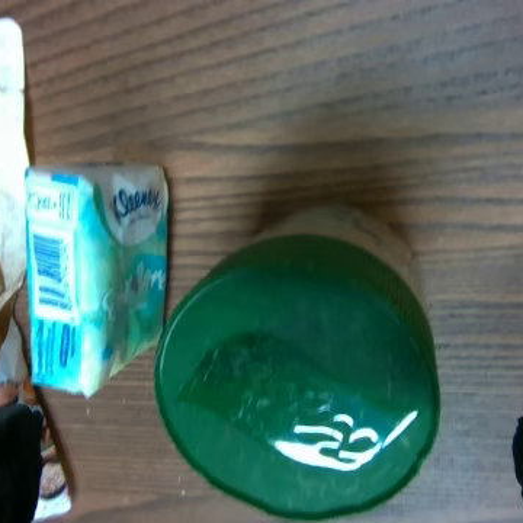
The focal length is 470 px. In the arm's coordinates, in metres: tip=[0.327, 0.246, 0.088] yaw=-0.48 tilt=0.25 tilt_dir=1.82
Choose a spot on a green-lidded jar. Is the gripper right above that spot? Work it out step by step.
Green-lidded jar: pixel (294, 369)
Going straight down, the gripper lands at: (296, 404)
Offset right in the image ≈ -0.001 m
Offset up in the image ≈ 0.008 m
Image right, in the arm's axes = (cos(yaw), sin(yaw)) = (cos(-0.48), sin(-0.48)) = (0.887, -0.462)
Image up, in the arm's axes = (-sin(yaw), cos(yaw)) = (0.462, 0.887)
Move = offset right × image right + offset up × image up = -0.001 × (0.887, -0.462) + 0.008 × (0.462, 0.887) = (0.003, 0.008) m
Target = tip + move = (0.327, 0.246) + (0.003, 0.008) = (0.330, 0.254) m
Length of the move = √(0.003² + 0.008²) = 0.009 m
Lined up (within 0.02 m)? 0.009 < 0.02, so yes
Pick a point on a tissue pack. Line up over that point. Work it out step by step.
Tissue pack: pixel (98, 276)
Going straight down, the gripper lands at: (296, 404)
Offset right in the image ≈ -0.070 m
Offset up in the image ≈ 0.015 m
Image right, in the arm's axes = (cos(yaw), sin(yaw)) = (cos(-0.48), sin(-0.48)) = (0.887, -0.462)
Image up, in the arm's axes = (-sin(yaw), cos(yaw)) = (0.462, 0.887)
Move = offset right × image right + offset up × image up = -0.070 × (0.887, -0.462) + 0.015 × (0.462, 0.887) = (-0.055, 0.046) m
Target = tip + move = (0.327, 0.246) + (-0.055, 0.046) = (0.272, 0.292) m
Length of the move = √((-0.055)² + 0.046²) = 0.072 m
Lined up to begin with (within 0.02 m)? 0.072 ≥ 0.02, so no
